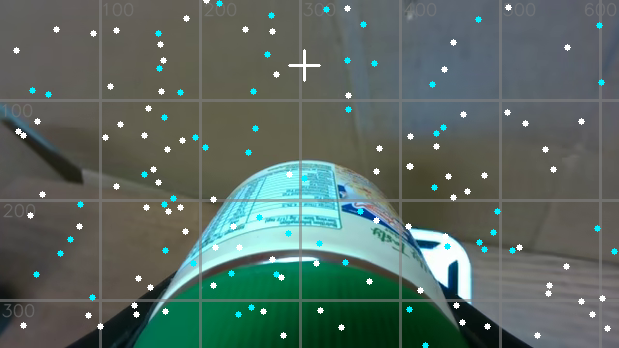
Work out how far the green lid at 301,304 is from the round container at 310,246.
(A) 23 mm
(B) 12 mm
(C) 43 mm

(B)

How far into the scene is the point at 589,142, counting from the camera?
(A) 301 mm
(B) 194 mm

(B)

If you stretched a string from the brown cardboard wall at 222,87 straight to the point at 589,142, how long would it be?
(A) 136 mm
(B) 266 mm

(B)

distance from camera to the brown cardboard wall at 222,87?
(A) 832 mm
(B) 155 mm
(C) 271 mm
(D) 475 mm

(C)

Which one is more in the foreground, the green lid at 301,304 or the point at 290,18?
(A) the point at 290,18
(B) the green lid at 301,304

(B)

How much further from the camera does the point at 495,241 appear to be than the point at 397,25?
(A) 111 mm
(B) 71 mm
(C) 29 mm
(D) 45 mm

(A)

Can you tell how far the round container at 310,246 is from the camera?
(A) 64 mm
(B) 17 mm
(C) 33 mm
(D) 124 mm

(A)

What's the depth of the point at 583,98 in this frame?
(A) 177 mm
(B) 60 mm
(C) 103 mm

(A)

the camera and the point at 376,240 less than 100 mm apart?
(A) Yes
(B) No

(A)

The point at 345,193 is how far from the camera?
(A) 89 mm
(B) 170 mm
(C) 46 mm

(A)

